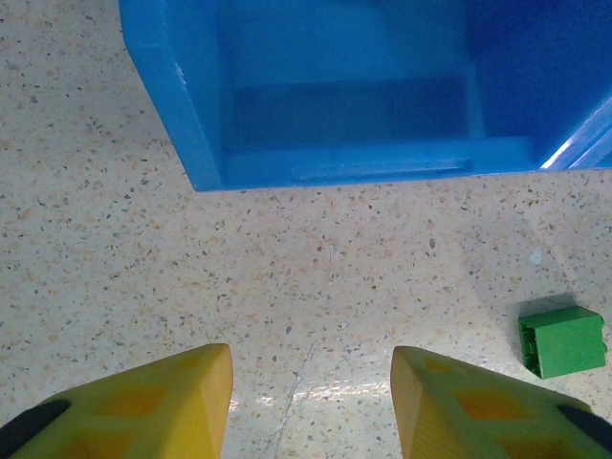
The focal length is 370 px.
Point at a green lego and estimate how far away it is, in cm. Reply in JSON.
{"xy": [561, 341], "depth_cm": 20.5}
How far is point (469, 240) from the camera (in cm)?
21.3
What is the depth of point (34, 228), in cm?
19.8
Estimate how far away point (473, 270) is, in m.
0.214
